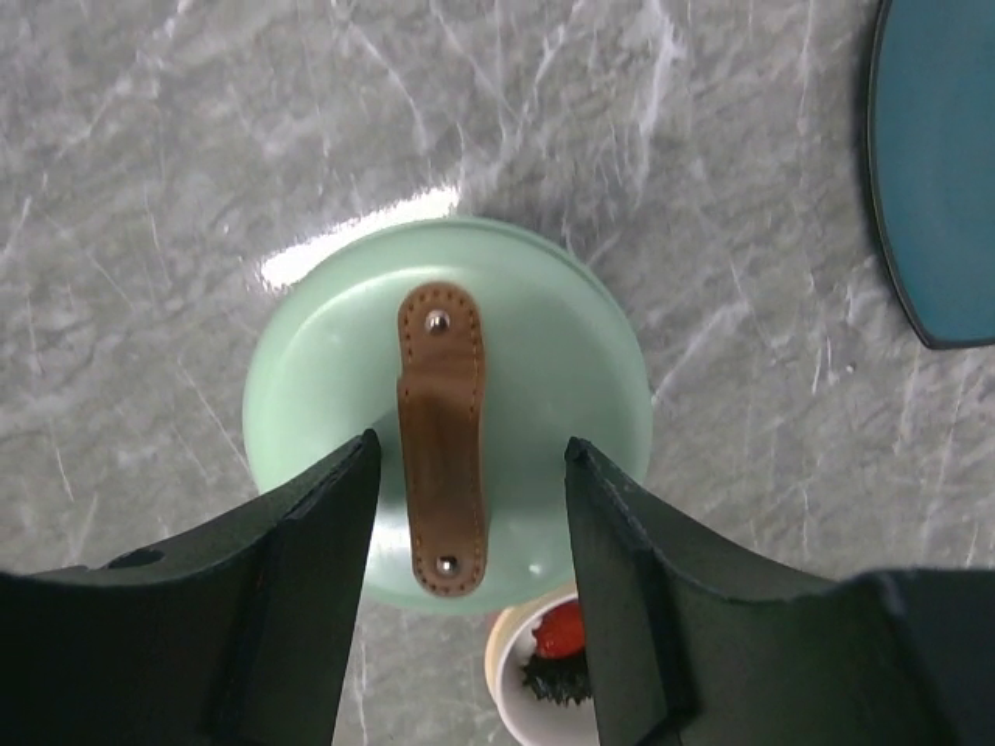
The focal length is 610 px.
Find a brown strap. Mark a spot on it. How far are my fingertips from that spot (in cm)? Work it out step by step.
Where the fingertips would meet: at (471, 449), depth ≈ 14.9 cm
Brown strap: at (440, 384), depth ≈ 13.9 cm
Forward = object depth - fingertip depth = 13.9 - 14.9 = -1.0 cm
Right of the fingertips ≈ -0.7 cm
Down from the fingertips ≈ -1.6 cm
Straight-line distance = √(forward² + right² + down²) = √((-1.0)² + (-0.7)² + (-1.6)²) = 2.0 cm
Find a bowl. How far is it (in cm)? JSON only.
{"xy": [537, 723], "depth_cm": 32.1}
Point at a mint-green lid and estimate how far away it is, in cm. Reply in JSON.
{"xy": [565, 358], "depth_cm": 15.1}
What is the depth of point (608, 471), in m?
0.12
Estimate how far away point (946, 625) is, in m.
0.03
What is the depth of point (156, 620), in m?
0.06
